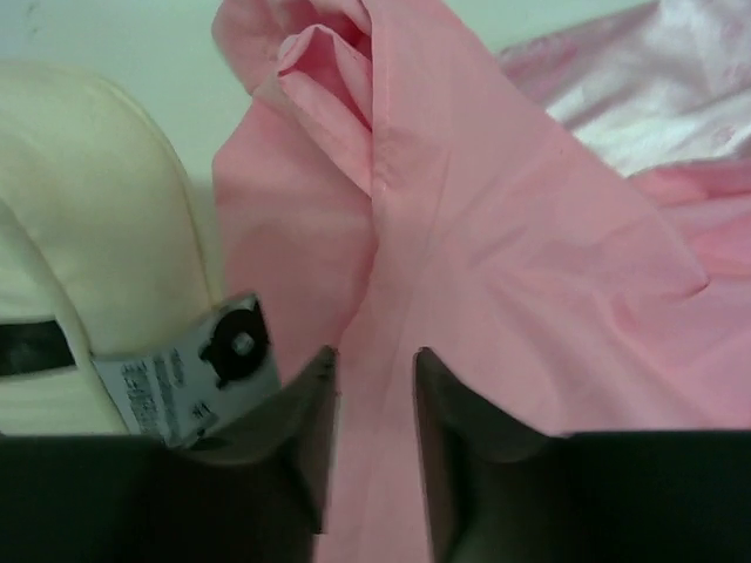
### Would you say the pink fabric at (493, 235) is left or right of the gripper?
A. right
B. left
A

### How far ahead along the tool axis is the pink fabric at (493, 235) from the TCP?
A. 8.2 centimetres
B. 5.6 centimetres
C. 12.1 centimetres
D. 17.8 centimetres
C

